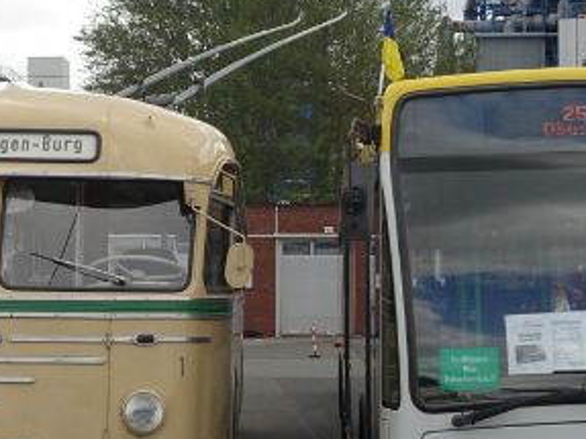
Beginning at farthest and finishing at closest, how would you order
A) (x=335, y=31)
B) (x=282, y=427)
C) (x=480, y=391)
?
(x=335, y=31) → (x=282, y=427) → (x=480, y=391)

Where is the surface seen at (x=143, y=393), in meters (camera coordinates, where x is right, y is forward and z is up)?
(-0.75, 6.44, -0.88)

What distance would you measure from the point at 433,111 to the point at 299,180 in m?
37.6

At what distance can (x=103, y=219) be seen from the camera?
6776 millimetres

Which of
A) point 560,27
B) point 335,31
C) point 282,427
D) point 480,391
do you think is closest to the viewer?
point 480,391

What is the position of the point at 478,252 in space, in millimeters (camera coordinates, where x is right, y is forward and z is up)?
(928, 6419, -164)

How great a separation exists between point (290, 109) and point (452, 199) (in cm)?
3628

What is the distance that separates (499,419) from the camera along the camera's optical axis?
6205mm

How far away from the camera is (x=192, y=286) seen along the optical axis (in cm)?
674

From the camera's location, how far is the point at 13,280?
6.58 m

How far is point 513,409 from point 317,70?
121 feet

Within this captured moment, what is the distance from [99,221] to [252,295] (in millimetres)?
32779

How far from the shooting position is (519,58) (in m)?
67.7

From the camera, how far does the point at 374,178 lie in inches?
279

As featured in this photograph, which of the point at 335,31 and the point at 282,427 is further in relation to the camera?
the point at 335,31

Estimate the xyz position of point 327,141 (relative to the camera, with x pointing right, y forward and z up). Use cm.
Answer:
(117, 4358, 262)

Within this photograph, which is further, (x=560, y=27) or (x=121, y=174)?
(x=560, y=27)

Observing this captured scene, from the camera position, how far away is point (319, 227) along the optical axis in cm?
3853

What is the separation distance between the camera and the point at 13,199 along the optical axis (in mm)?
6697

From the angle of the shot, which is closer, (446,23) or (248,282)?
(248,282)

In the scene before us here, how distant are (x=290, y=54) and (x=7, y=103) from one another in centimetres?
3581

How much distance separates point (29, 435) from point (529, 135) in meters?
2.96

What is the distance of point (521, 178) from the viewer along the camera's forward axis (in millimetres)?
6541
